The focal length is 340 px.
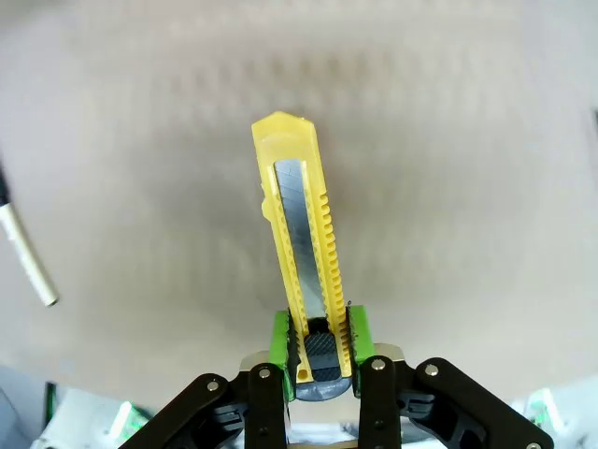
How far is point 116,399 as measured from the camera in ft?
0.898

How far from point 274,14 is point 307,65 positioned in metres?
0.028

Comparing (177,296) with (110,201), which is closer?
(110,201)

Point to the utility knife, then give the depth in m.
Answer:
(297, 233), 0.124 m

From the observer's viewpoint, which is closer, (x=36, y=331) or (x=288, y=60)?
(x=288, y=60)

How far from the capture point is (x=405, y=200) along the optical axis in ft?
0.535

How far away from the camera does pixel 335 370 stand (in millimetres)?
144

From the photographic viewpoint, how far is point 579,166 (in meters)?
0.142

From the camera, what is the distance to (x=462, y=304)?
18.7 centimetres

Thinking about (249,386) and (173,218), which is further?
(173,218)

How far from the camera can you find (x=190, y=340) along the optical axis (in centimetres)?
22.0

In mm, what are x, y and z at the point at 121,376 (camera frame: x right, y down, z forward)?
(-157, 132, 253)

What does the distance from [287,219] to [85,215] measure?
0.145 metres

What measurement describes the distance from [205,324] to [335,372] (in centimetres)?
10.3

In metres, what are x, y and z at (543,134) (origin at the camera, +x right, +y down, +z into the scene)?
(0.128, -0.049, 0.138)

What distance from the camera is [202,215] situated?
0.582ft

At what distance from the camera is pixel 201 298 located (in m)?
0.202

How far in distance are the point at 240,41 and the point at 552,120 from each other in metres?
0.161
